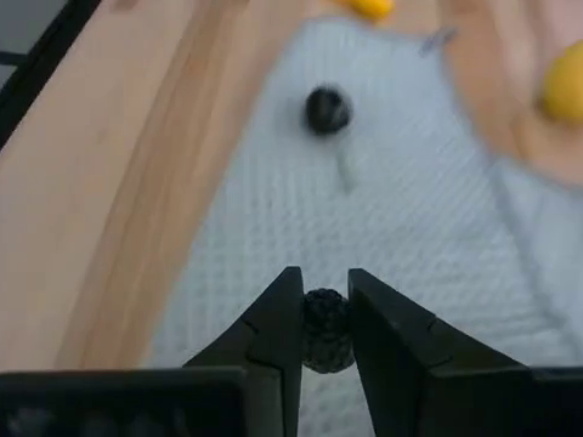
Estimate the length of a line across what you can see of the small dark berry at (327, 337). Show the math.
Real size ~ 2.2 cm
Endpoints: (327, 289), (327, 373)
Apparent size = 373 - 289 = 84 px
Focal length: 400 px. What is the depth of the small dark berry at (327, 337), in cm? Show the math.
Depth = focal length * real size / apparent size = 400 * 2.2 / 84 = 10.5 cm
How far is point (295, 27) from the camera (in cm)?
25.8
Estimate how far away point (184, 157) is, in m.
0.195
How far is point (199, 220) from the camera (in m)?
0.175
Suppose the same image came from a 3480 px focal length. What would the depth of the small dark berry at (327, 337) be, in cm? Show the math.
Depth = focal length * real size / apparent size = 3480 * 2.2 / 84 = 91.1 cm
